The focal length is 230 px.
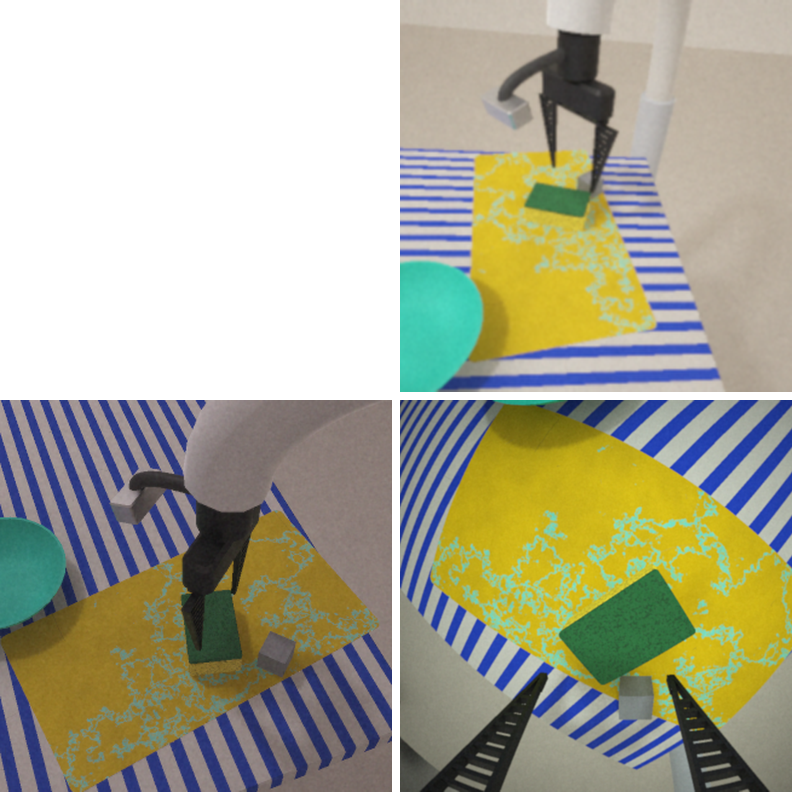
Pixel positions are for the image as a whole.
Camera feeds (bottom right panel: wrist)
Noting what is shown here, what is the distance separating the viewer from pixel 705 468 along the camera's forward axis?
0.15m

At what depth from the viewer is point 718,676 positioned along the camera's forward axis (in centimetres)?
20.3

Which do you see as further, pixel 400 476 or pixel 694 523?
pixel 400 476

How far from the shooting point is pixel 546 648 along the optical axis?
0.22 metres

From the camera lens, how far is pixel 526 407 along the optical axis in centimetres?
15.6

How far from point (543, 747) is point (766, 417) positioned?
7.153ft

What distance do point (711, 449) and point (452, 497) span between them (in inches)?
9.79

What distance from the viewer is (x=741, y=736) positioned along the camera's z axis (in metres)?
1.35

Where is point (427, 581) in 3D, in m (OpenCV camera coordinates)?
(-0.202, -0.017, 0.221)

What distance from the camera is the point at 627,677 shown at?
0.21 meters

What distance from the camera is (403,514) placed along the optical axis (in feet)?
0.67

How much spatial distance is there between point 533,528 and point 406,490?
197 mm

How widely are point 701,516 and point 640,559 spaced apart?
63 millimetres

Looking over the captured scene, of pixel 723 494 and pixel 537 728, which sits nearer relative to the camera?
pixel 723 494

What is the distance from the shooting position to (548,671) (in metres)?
0.23

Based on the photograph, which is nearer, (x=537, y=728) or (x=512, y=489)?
(x=512, y=489)

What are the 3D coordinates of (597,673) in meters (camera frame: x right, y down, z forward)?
(0.000, 0.063, 0.179)
